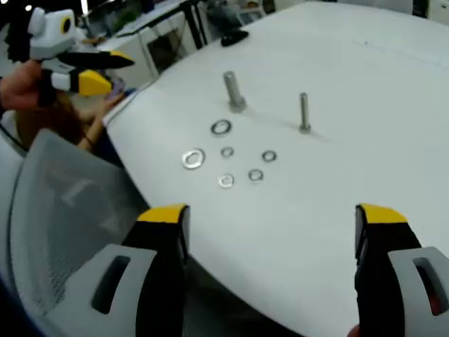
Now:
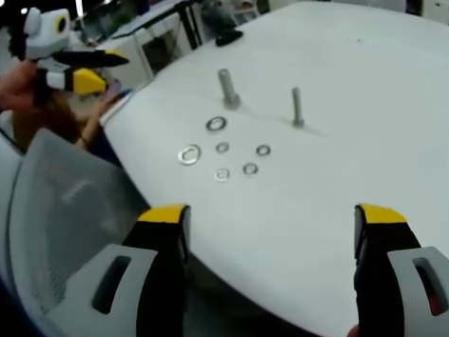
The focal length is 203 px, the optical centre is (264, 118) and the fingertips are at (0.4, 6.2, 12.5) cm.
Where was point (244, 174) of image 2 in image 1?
[250, 181]
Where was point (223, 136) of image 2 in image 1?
[228, 140]
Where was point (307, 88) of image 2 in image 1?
[314, 91]
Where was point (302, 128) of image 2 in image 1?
[308, 134]
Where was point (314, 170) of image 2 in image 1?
[320, 177]
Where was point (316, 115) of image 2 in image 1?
[323, 120]
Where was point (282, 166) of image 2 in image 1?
[287, 172]
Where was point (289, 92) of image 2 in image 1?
[297, 97]
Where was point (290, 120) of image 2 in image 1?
[297, 125]
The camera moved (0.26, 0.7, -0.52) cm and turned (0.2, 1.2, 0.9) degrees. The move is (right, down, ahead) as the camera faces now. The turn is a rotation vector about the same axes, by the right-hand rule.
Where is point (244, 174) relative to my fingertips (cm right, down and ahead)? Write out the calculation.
Same point in image 1: (250, 181)
Lens distortion: small
With the camera's turn undone = (250, 181) rotated by (-0.2, -1.2, -0.9) degrees = (247, 182)
Parallax in y = 182 - 174 = 8 px, too small to triangulate
Depth ≈ 24.0 cm
Right of the camera ≈ -2.4 cm
Down from the camera ≈ 6.8 cm
From the fingertips = (right, down, depth) - fingertips = (-2.4, 6.8, 24.0) - (0.4, 6.2, 12.5) = (-2.8, 0.6, 11.5) cm
Is that point where the fingertips would close? no
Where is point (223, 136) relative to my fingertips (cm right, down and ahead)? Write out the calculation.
Same point in image 1: (228, 140)
Lens distortion: small
With the camera's turn undone = (228, 140) rotated by (-0.2, -1.2, -0.9) degrees = (224, 141)
Parallax in y = 141 - 136 = 5 px, too small to triangulate
Depth ≈ 29.8 cm
Right of the camera ≈ -6.2 cm
Down from the camera ≈ 2.7 cm
From the fingertips = (right, down, depth) - fingertips = (-6.2, 2.7, 29.8) - (0.4, 6.2, 12.5) = (-6.6, -3.5, 17.3) cm
Is that point where the fingertips would close? no
